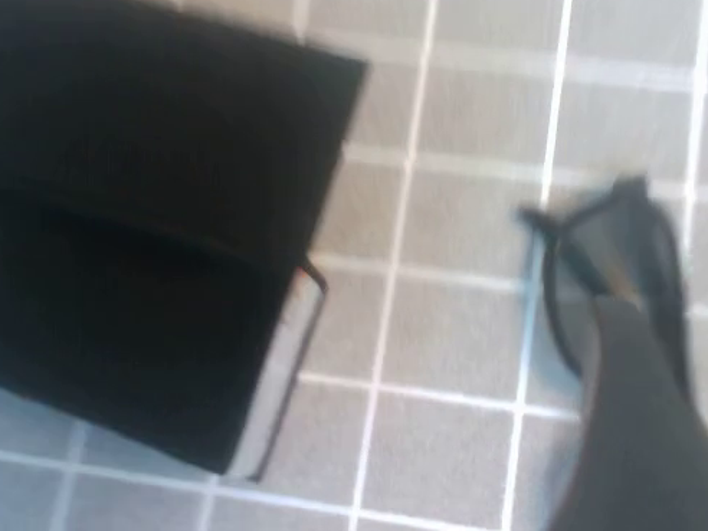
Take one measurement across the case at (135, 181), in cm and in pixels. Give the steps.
Physical span: about 13.9 cm
Edge pixels: (70, 413), (184, 12)
Apparent span = sqrt((184 - 70)^2 + (413 - 12)^2) = 417 px
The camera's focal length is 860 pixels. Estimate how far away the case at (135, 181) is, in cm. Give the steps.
Depth = focal length * physical span / apparent span = 860 * 13.9 / 417 = 28.7 cm
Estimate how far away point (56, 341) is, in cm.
27.7
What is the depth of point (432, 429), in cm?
29.6
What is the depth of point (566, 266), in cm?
30.7
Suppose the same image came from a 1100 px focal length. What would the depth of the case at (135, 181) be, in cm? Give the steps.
Depth = focal length * physical span / apparent span = 1100 * 13.9 / 417 = 36.7 cm
